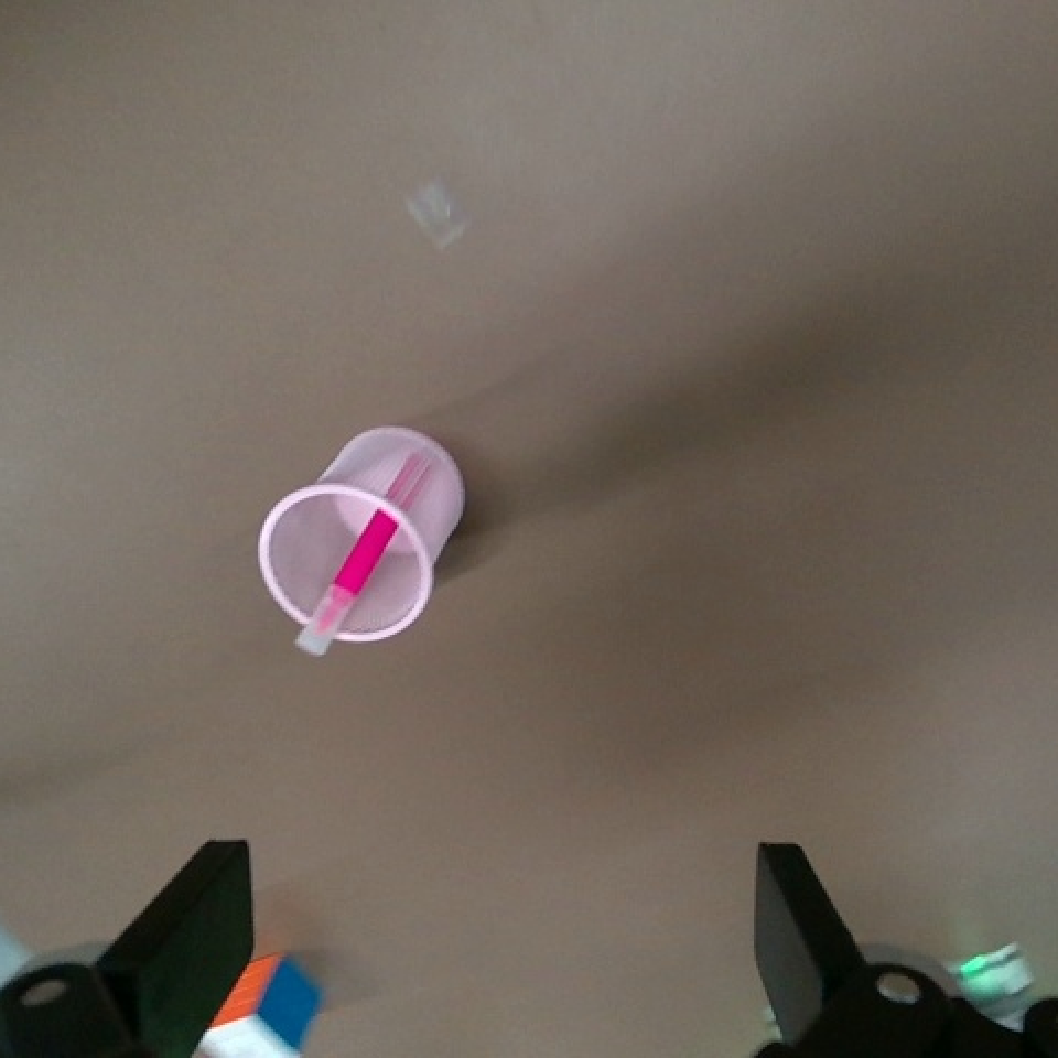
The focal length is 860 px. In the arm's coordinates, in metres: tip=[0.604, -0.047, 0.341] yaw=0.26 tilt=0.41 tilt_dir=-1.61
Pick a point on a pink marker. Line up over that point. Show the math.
Pink marker: pixel (362, 558)
Where the gripper would land: (618, 361)
Gap right in the image ~ -0.130 m
Gap up in the image ~ -0.084 m
Image right, in the arm's axes = (cos(yaw), sin(yaw)) = (cos(0.26), sin(0.26)) = (0.966, 0.257)
Image up, in the arm's axes = (-sin(yaw), cos(yaw)) = (-0.257, 0.966)
Move = gap right * image right + gap up * image up = -0.130 * (0.966, 0.257) + (-0.084) * (-0.257, 0.966) = (-0.104, -0.115) m
Target = tip + move = (0.604, -0.047) + (-0.104, -0.115) = (0.500, -0.162) m
Distance to move = sqrt((-0.104)**2 + (-0.115)**2) = 0.155 m
Lined up already (within 0.02 m)? 0.155 >= 0.02, so no
